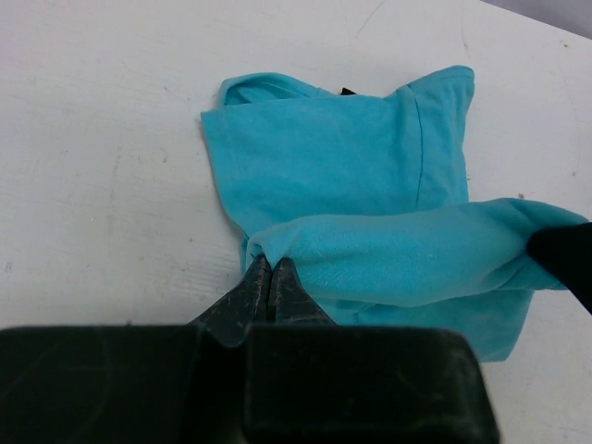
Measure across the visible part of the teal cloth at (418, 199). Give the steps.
Physical size ≈ 21.9 cm
Edges: (206, 144), (537, 230)
Apparent size = √((537 − 206)² + (230 − 144)²) = 342 px
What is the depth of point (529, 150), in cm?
34.8
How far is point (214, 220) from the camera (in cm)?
26.5
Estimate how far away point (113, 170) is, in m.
0.258
